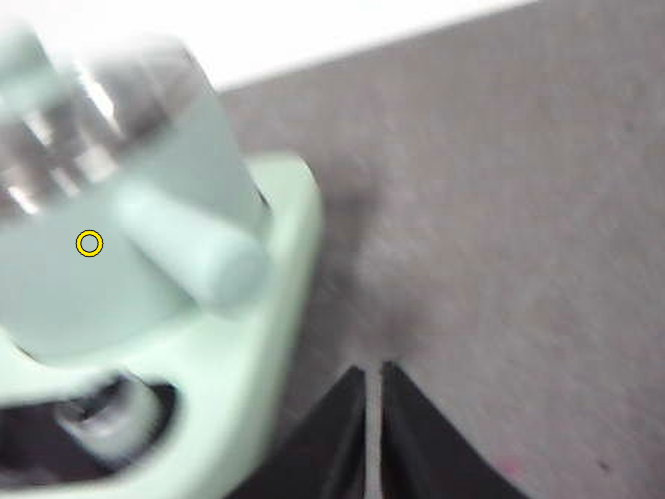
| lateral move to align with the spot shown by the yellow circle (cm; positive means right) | -12.2 |
